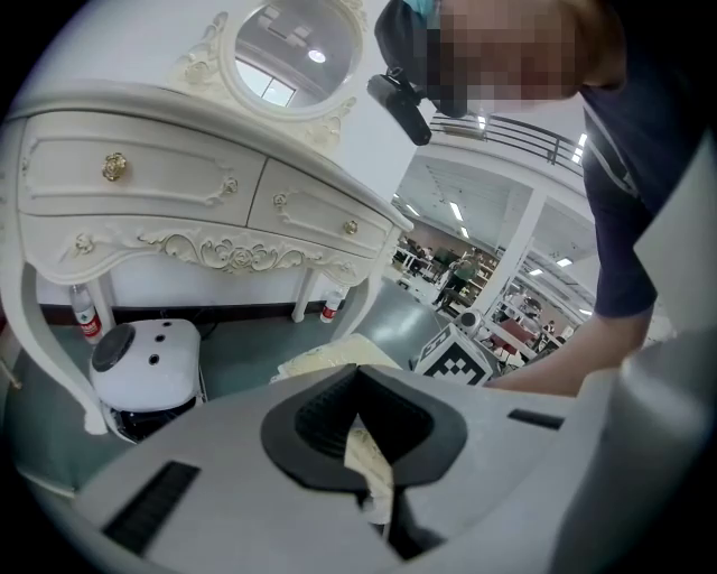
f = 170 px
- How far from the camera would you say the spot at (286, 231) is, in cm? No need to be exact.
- around 30 cm
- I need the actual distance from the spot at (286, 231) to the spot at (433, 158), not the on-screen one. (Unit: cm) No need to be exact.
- around 365 cm
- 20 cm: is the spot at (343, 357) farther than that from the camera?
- yes
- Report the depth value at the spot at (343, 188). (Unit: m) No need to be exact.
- around 0.30 m
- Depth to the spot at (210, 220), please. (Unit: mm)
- around 196 mm
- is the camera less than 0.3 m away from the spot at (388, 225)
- no
